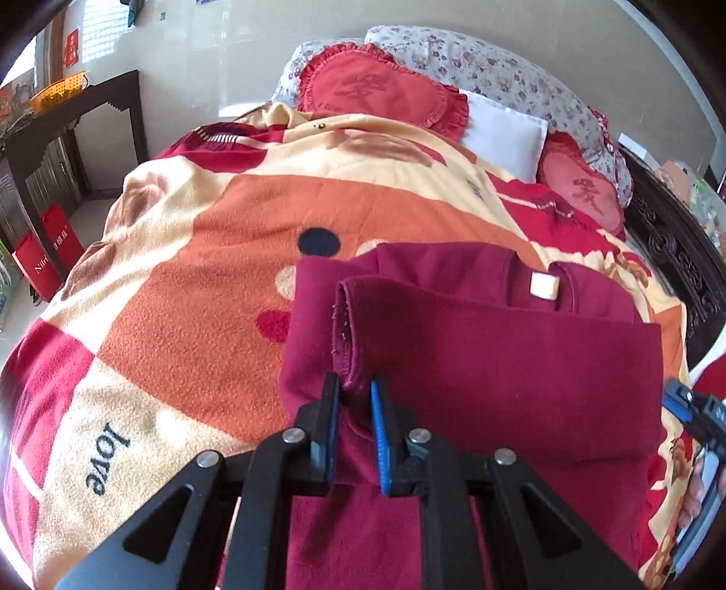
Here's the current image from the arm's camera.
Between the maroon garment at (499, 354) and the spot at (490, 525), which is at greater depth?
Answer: maroon garment at (499, 354)
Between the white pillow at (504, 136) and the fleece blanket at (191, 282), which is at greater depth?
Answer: white pillow
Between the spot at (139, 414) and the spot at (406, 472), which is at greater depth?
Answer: spot at (139, 414)
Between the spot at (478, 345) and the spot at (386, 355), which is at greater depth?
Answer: spot at (478, 345)
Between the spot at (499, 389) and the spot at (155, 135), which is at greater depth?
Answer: spot at (155, 135)
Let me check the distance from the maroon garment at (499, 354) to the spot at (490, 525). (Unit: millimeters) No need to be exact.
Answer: 124
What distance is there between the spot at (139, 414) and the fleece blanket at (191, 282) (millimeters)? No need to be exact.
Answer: 108
